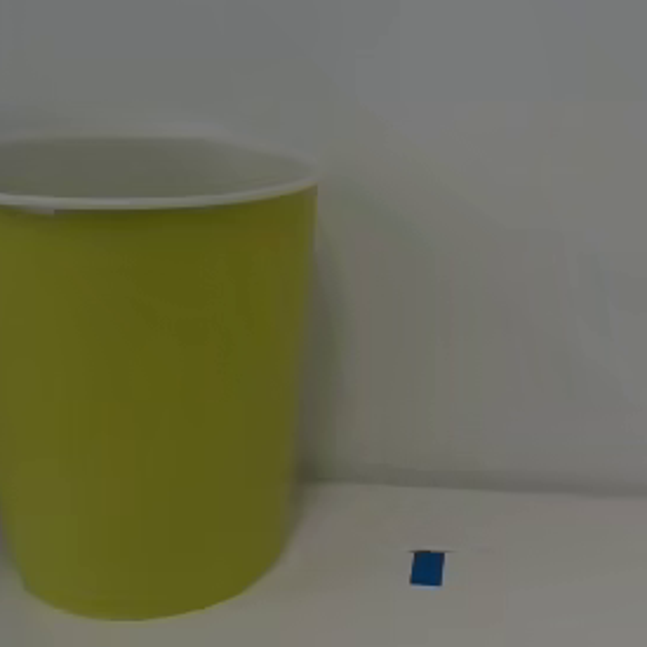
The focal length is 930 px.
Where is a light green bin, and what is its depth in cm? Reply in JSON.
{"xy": [139, 382], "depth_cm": 42.6}
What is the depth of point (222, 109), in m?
0.55
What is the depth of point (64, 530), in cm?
46.5
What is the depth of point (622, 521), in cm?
62.8
